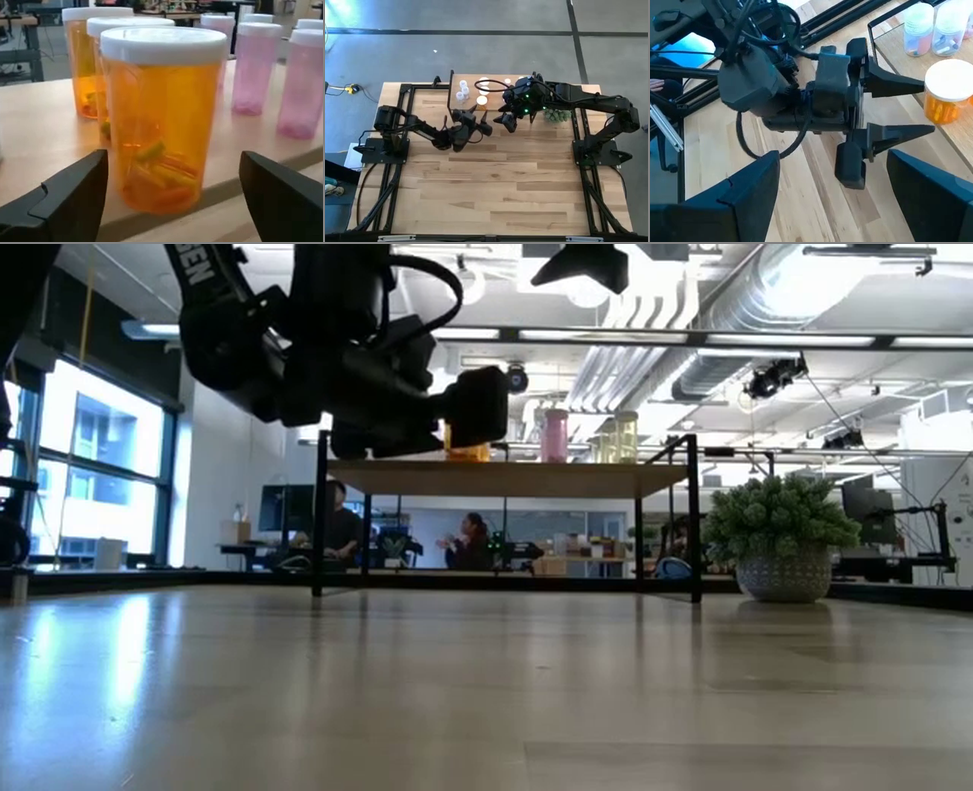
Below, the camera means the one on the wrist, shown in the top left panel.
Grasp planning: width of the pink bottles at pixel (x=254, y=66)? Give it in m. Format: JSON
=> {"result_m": 0.023}
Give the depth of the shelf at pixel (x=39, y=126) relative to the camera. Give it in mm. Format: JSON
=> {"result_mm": 182}
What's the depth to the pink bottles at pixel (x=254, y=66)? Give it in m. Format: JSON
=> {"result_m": 0.191}
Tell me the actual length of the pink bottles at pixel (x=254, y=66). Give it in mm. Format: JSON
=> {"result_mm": 65}
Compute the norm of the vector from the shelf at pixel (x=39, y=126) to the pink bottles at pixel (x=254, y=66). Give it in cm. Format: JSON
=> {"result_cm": 14.8}
